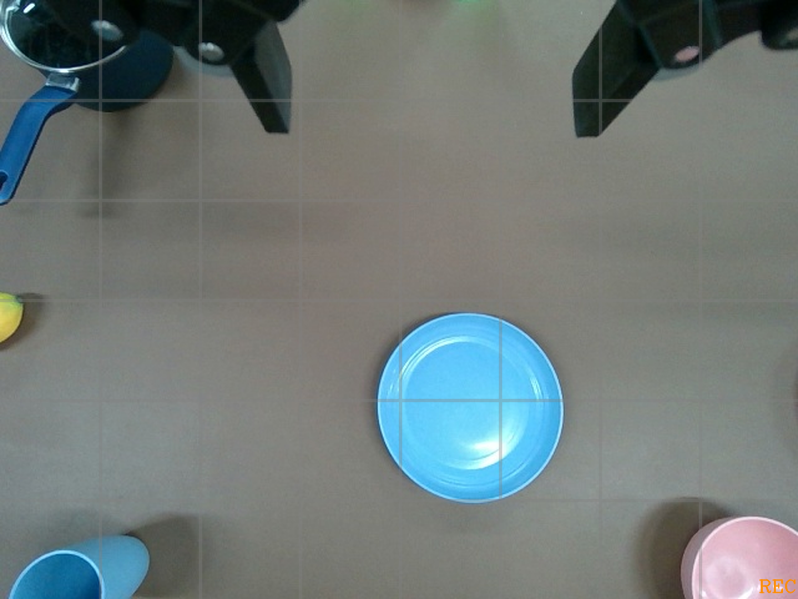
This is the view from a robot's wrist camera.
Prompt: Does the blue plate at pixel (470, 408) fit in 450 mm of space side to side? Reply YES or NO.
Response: YES

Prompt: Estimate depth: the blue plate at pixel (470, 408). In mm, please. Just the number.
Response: 530

